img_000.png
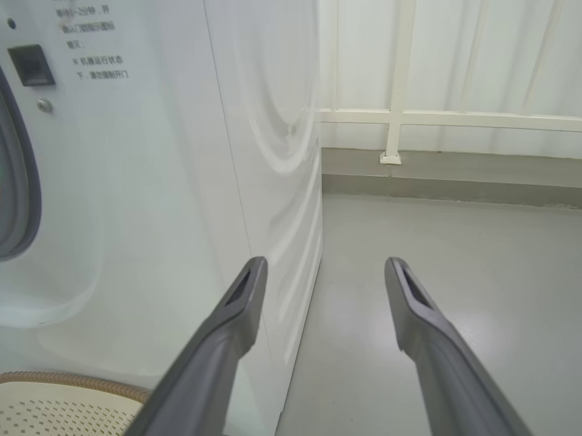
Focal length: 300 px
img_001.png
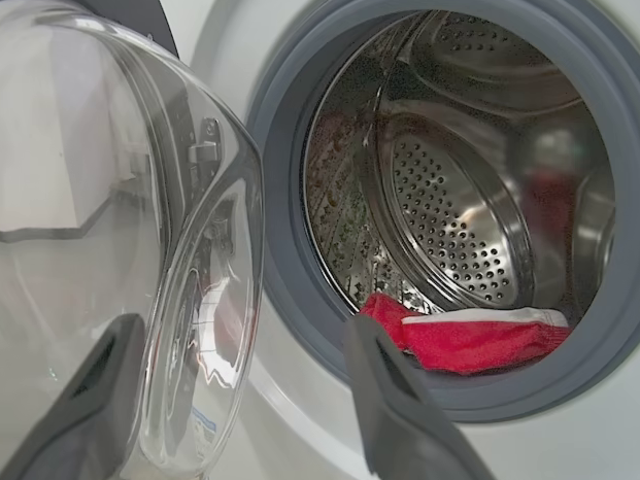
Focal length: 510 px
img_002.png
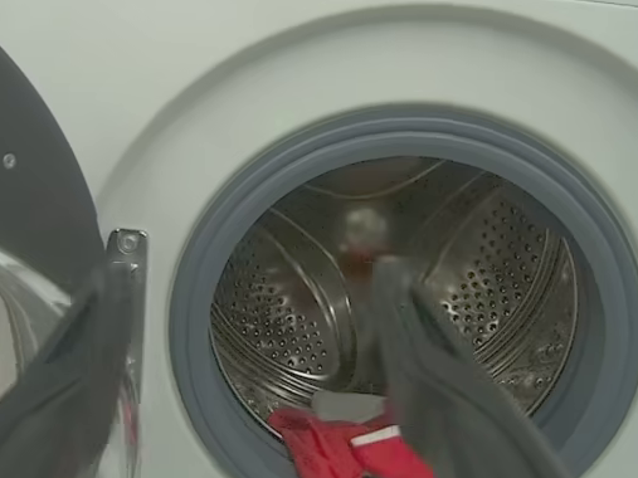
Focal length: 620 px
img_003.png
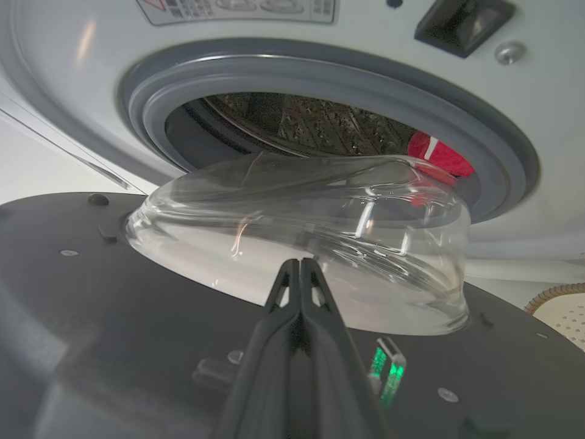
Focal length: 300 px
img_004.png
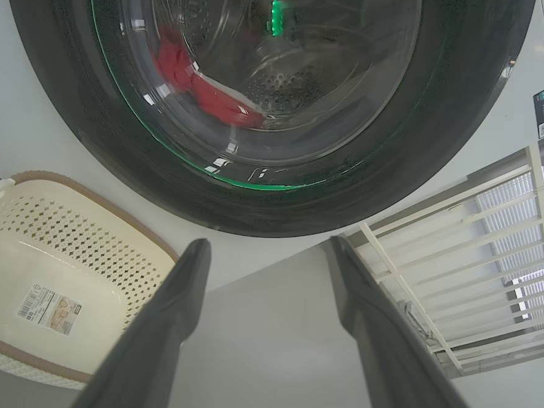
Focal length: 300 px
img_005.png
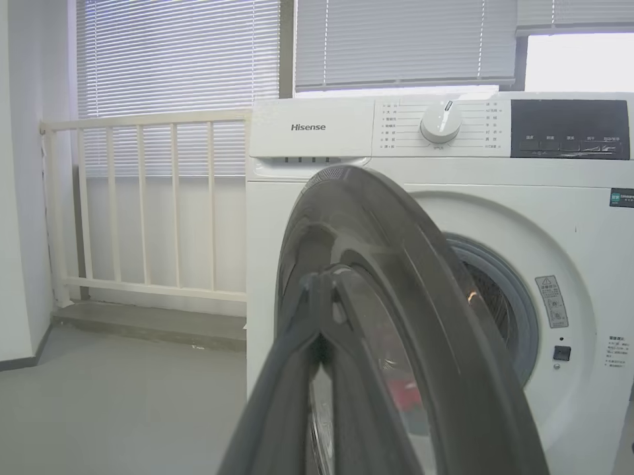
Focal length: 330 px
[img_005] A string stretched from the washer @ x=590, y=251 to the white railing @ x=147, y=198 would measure 164.6cm.
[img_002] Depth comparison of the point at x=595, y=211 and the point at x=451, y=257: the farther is the point at x=451, y=257.
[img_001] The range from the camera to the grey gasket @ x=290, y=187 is 51.4cm.
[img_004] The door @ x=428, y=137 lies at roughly 33.2cm from the camera.
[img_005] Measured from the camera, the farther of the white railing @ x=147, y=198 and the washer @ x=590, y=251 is the white railing.
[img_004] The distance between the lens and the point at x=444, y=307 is 179.5cm.
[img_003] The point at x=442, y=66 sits 11.9cm from the camera.
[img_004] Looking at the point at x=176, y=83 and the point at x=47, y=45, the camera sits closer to the point at x=47, y=45.
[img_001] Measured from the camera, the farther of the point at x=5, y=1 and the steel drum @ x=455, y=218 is the steel drum @ x=455, y=218.
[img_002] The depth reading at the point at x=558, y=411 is 50.3cm.
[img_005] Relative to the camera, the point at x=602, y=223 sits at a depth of 41.7cm.
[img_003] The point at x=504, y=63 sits 10.8cm from the camera.
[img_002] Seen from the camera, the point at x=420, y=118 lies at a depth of 40.0cm.
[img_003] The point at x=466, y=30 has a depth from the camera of 10.0cm.
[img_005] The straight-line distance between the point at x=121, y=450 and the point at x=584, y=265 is 119.1cm.
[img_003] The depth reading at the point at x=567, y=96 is 11.7cm.
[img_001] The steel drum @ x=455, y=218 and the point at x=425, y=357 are 34.5cm apart.
